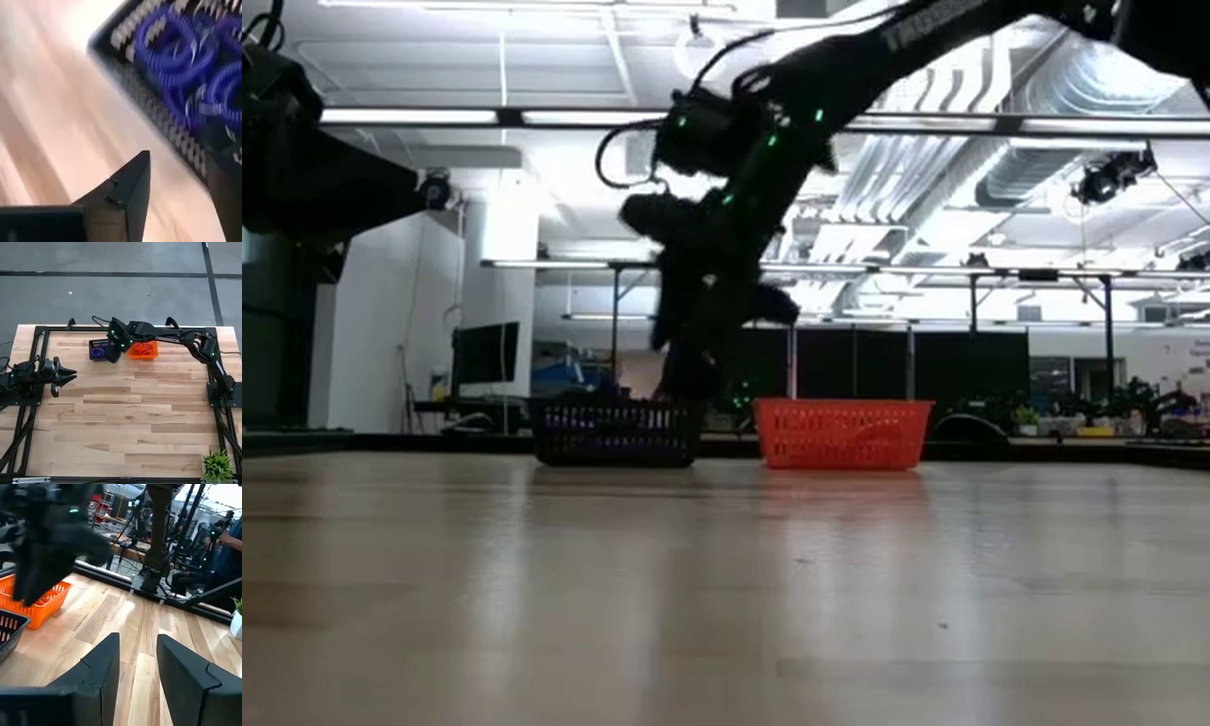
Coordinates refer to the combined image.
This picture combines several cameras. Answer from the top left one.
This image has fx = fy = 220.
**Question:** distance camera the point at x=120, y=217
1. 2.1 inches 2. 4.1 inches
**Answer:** 1.

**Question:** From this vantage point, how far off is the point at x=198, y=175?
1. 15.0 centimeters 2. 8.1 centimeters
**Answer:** 1.

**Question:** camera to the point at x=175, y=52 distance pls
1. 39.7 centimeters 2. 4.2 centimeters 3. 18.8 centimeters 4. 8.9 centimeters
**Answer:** 3.

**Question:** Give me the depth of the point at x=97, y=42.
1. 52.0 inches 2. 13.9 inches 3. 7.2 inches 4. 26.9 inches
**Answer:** 3.

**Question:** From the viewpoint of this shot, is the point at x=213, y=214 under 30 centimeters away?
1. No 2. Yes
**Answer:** 2.

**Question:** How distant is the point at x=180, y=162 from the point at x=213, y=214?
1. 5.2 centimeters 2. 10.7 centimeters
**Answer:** 1.

